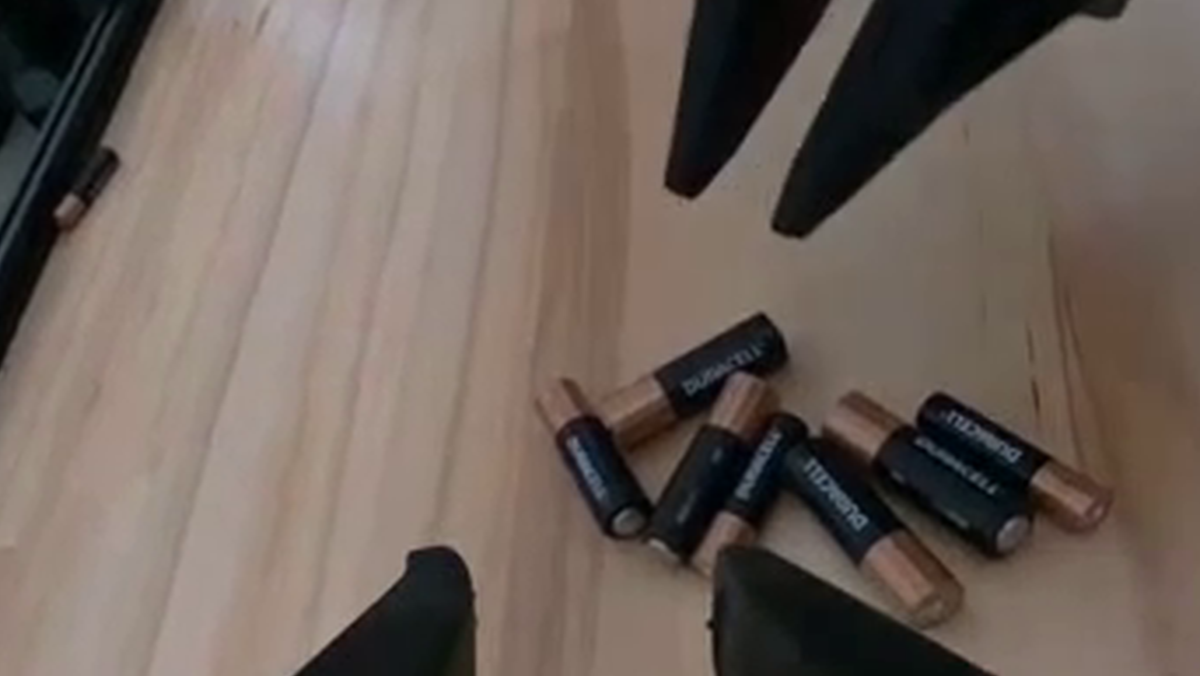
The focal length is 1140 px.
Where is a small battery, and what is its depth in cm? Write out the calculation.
Pixel: (1068, 495)
Endpoints: (923, 409), (1103, 517)
Size in the image = √((1103 - 923)² + (517 - 409)²) = 210 px
True size ≈ 4.2 cm
Depth = focal length · true size / size in the image = 1140 · 4.2 / 210 = 22.8 cm
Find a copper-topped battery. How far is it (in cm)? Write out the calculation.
Pixel: (680, 390)
Endpoints: (610, 426), (782, 333)
Size in the image = √((782 - 610)² + (426 - 333)²) = 196 px
True size ≈ 4.9 cm
Depth = focal length · true size / size in the image = 1140 · 4.9 / 196 = 28.5 cm
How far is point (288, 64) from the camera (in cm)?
50.3
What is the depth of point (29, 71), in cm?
247.4
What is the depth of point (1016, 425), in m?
0.253
